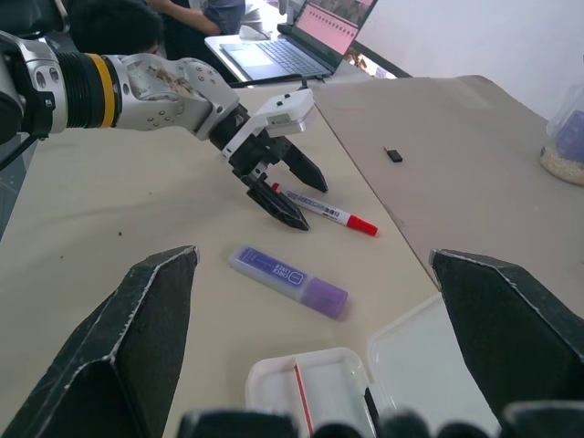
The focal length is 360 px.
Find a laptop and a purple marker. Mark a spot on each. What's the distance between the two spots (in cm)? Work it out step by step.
Laptop: at (327, 26), depth ≈ 105.0 cm
Purple marker: at (307, 289), depth ≈ 30.9 cm
Difference across the image ≈ 63.9 cm
Depth difference = 105.0 - 30.9 = 74.1 cm
Total distance = √(difference across the image² + depth difference²) = √(63.9² + 74.1²) = 97.8 cm
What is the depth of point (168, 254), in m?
0.085
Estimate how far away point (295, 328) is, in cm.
29.6
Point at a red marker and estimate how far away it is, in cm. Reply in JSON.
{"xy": [348, 219], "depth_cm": 38.5}
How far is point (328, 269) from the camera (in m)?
0.345
